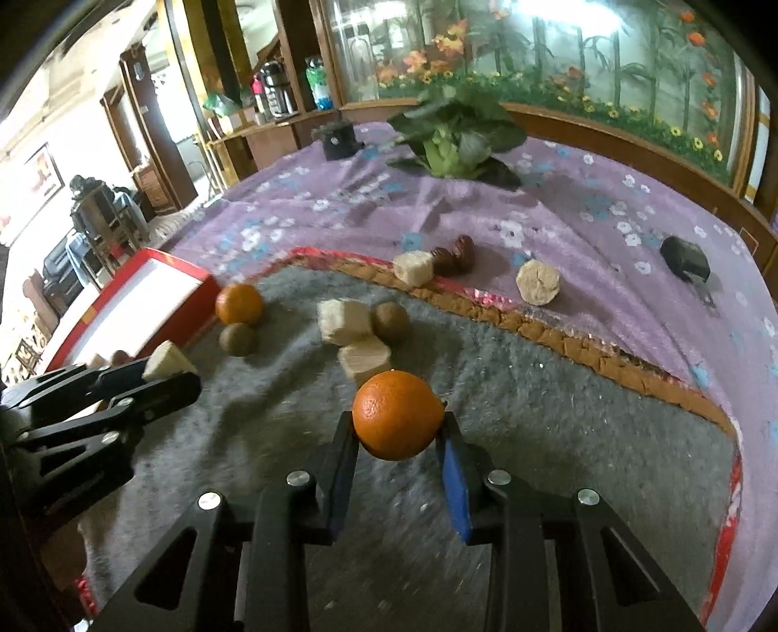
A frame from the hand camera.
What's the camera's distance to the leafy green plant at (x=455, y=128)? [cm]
approx. 24.9 centimeters
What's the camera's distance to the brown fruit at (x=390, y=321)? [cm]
approx. 15.8 centimeters
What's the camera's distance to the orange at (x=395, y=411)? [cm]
approx. 10.0 centimeters
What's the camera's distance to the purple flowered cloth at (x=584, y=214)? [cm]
approx. 24.6 centimeters
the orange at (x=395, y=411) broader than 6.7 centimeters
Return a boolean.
false
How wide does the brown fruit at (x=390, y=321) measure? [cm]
approx. 2.1 centimeters
